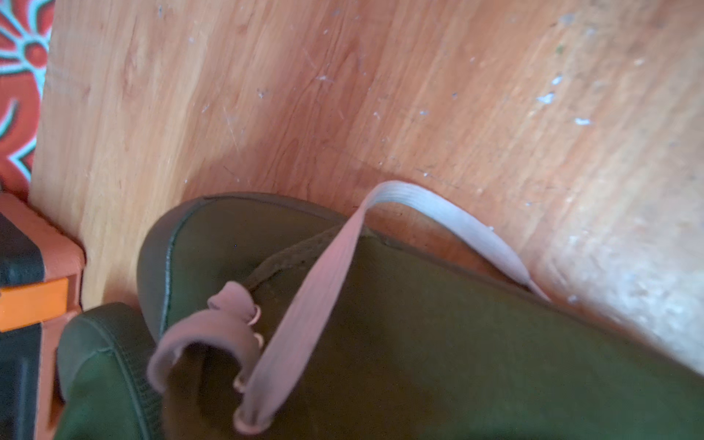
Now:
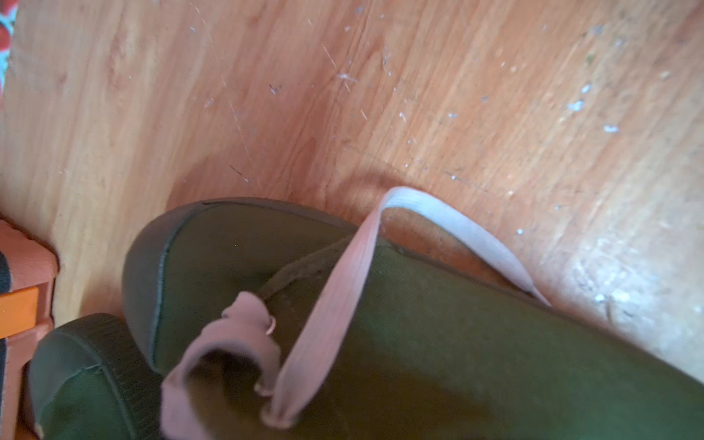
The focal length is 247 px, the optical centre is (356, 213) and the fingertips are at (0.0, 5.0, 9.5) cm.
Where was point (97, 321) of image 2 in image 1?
[113, 309]
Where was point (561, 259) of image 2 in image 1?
[532, 256]
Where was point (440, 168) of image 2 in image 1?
[412, 166]
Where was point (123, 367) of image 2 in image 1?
[133, 351]
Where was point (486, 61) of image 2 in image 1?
[456, 57]
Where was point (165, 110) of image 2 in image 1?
[170, 116]
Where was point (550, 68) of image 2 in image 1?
[519, 61]
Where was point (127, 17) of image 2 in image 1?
[137, 32]
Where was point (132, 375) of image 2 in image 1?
[141, 359]
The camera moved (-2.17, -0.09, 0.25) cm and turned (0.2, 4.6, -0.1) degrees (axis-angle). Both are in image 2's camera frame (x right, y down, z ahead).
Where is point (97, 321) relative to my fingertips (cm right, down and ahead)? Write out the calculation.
Match in image 1: (113, 309)
Lens distortion: small
Without the rotation = (113, 309) rotated by (-0.2, -4.6, 0.1) degrees = (70, 318)
Disparity in x = 70 - 97 = -27 px
Pixels from centre = 70 - 356 = -286 px
Depth = (focal length * move right - pixels from centre * move ahead) / disparity = (247 * (-2.17) - (-286) * 0.25) / (-27) = (-535.99 - (-71.5)) / (-27) = -464.49 / (-27) = 17.2 cm
Right of the camera: about -18.1 cm
Down from the camera: about 7.1 cm
Offset = (right, down, depth) - fingertips = (-18.1, 7.1, 17.2) - (0.0, 5.0, 9.5) = (-18.1, 2.1, 7.7) cm
Would closing now pinch that exact spot? no
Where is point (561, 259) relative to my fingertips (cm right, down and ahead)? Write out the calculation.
Match in image 1: (532, 256)
Lens distortion: small
Without the rotation = (532, 256) rotated by (-0.2, -4.6, 0.1) degrees = (504, 255)
Disparity in x = 504 - 561 = -57 px
Pixels from centre = 504 - 356 = 148 px
Depth = (focal length * move right - pixels from centre * move ahead) / disparity = (247 * (-2.17) - 148 * 0.25) / (-57) = (-535.99 - 37) / (-57) = -572.99 / (-57) = 10.1 cm
Right of the camera = (x - centre x) * depth / focal length = (561 - 356) * 10.1 / 247 = 8.4 cm
Down from the camera = (y - centre y) * depth / focal length = (259 - 213) * 10.1 / 247 = 1.9 cm
Offset = (right, down, depth) - fingertips = (8.4, 1.9, 10.1) - (0.0, 5.0, 9.5) = (8.4, -3.1, 0.6) cm
Would closing now pinch that exact spot? no
